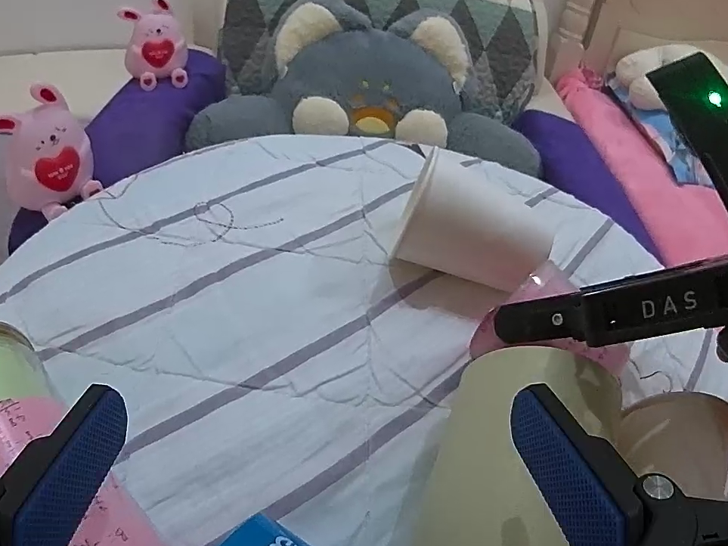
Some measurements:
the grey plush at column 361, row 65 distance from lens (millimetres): 759
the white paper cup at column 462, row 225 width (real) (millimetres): 57
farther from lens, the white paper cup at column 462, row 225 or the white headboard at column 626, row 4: white headboard
